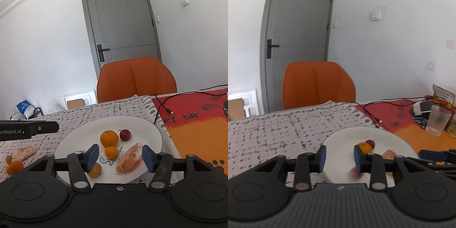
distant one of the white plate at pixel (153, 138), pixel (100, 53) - Pixel (100, 53).
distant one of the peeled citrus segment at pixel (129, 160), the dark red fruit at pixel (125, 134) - The dark red fruit.
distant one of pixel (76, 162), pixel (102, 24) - Pixel (102, 24).
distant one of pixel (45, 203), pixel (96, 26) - Pixel (96, 26).
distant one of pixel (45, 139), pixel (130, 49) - Pixel (130, 49).
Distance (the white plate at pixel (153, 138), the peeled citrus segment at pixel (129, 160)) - 6.2 cm.
